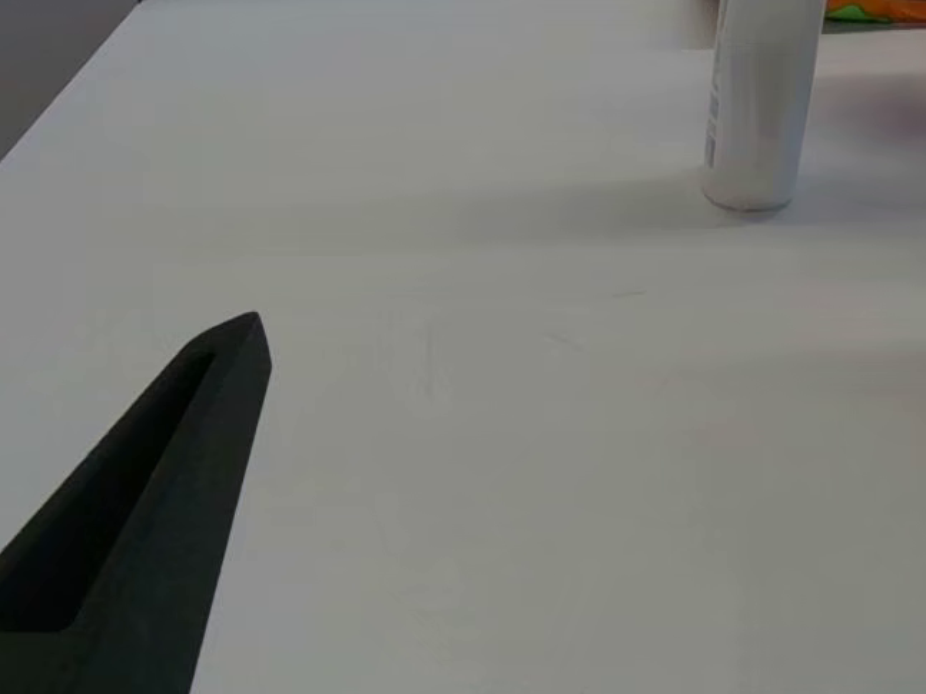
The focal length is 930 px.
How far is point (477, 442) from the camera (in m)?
0.31
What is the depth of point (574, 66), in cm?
54.0
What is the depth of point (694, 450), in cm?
30.1
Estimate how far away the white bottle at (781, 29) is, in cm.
37.8
